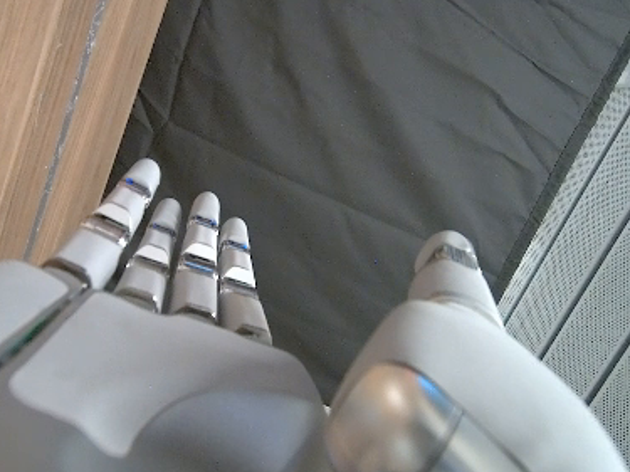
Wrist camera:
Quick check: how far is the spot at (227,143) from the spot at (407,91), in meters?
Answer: 0.341 meters.
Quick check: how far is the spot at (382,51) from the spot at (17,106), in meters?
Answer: 0.600 meters.
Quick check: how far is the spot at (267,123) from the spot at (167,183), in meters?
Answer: 0.206 meters.
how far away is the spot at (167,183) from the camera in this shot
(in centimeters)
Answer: 62.4 centimeters.
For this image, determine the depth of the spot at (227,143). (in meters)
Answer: 0.641 meters.
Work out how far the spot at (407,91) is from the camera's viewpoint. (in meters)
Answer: 0.724 meters.
